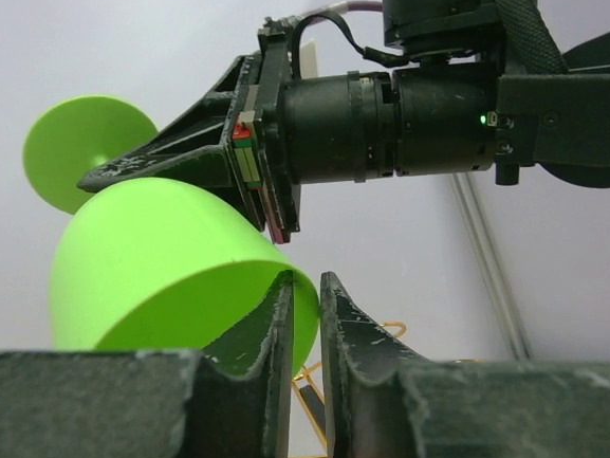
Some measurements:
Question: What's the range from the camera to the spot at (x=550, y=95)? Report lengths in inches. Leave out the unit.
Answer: 6.0

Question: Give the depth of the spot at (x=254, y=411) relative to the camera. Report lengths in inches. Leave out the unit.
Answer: 2.1

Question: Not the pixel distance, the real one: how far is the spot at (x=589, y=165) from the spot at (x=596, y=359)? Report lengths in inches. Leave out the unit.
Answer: 28.4

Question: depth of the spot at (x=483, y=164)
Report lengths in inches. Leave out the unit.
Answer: 8.2

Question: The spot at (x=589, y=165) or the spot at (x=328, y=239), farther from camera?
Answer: spot at (x=328, y=239)

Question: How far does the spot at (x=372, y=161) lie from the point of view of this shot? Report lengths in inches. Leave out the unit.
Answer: 8.3

